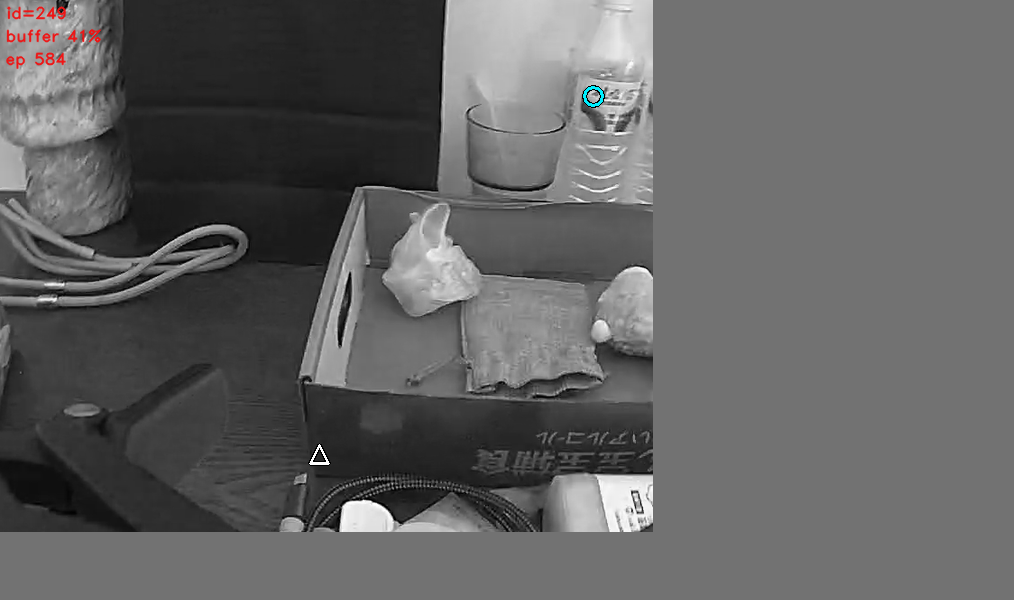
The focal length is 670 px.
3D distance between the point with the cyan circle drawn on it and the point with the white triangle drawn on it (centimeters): 36.3
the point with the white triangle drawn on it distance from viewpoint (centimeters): 34.8
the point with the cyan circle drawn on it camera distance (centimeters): 50.9
